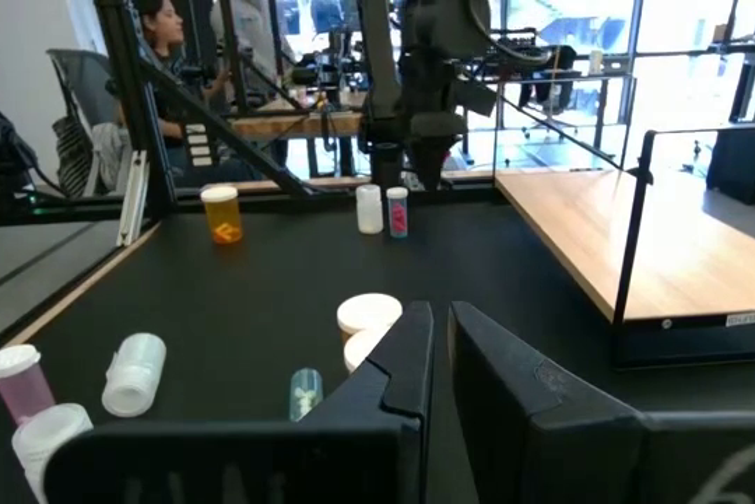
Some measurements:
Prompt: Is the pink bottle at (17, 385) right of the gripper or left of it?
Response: left

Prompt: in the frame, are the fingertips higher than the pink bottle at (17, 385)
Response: yes

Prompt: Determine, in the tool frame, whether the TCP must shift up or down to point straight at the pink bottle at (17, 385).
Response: down

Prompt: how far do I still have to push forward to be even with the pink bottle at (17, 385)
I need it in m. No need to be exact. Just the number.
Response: 0.12

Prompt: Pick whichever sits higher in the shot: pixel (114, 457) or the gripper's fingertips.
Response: the gripper's fingertips

